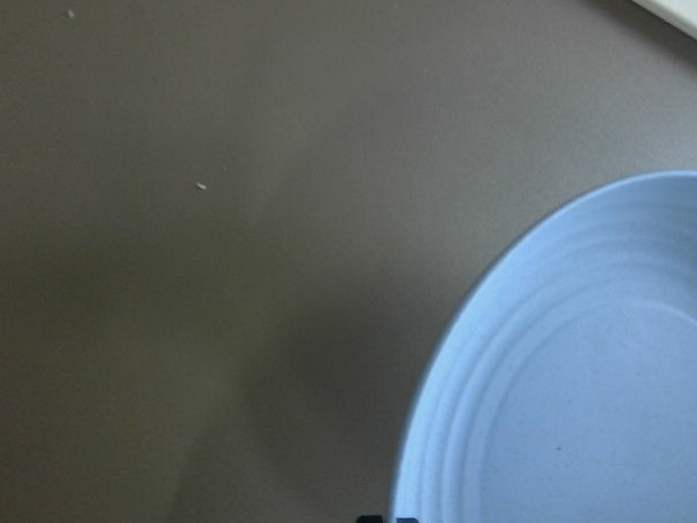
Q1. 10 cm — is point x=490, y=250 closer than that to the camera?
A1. no

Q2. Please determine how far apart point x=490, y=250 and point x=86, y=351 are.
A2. 17.4 cm

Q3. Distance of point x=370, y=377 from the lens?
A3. 23.2 cm

